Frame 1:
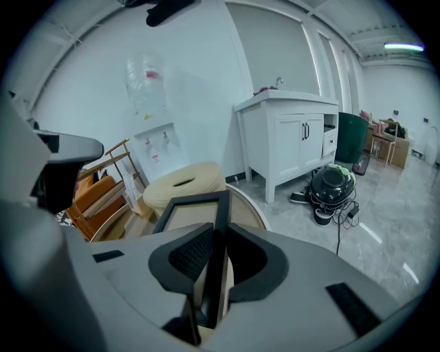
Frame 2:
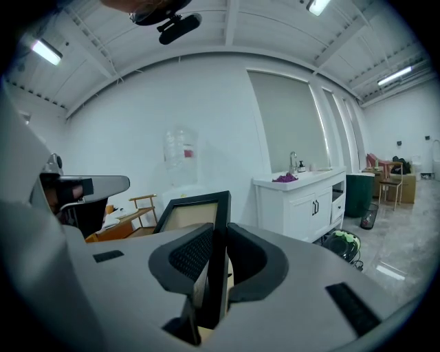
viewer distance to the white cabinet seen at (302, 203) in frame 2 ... 25.4 inches
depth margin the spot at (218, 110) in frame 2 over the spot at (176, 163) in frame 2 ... 15.3 inches
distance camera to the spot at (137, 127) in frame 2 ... 40.8 inches
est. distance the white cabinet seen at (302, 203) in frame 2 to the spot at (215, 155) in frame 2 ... 35.1 inches
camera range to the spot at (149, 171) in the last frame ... 41.0 inches
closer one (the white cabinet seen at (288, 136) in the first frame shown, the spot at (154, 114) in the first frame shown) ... the spot at (154, 114) in the first frame shown
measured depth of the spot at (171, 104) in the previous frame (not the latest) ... 30.6 inches
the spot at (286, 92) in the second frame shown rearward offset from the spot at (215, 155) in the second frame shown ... 7.5 inches
